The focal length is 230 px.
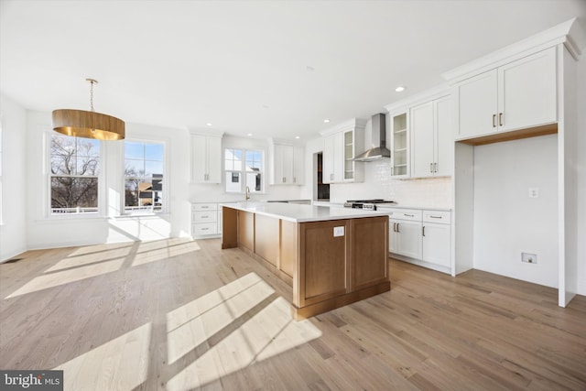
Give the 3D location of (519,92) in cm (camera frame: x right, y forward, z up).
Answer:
(244, 252, 112)

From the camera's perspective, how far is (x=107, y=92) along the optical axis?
3.61 meters

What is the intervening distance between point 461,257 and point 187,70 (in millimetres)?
4480

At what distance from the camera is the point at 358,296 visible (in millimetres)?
2443

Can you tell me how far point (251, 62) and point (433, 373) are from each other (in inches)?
132

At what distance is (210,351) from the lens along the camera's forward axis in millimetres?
1674

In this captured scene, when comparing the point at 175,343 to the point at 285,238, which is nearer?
the point at 175,343

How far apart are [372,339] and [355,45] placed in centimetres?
281

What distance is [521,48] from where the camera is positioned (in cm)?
247

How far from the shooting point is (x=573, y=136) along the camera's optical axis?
2.45 meters

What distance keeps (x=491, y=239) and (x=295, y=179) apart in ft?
16.0

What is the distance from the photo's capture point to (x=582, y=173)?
8.29 feet

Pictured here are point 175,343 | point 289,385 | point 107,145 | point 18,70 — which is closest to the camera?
point 289,385

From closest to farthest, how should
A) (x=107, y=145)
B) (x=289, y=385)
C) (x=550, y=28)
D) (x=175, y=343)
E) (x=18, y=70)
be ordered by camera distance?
(x=289, y=385), (x=175, y=343), (x=550, y=28), (x=18, y=70), (x=107, y=145)

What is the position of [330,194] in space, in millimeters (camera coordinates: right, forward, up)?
(1008, 6348, 25)

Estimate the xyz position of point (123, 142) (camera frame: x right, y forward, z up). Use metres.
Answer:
(-3.79, 5.21, 1.19)

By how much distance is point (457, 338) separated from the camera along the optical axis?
71.6 inches

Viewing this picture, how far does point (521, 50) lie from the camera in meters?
2.48

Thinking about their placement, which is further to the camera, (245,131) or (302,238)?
(245,131)

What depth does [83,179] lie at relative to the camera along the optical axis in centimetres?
495

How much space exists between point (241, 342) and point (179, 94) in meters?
3.66

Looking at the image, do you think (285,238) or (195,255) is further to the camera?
(195,255)

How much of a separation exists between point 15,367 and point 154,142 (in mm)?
4961
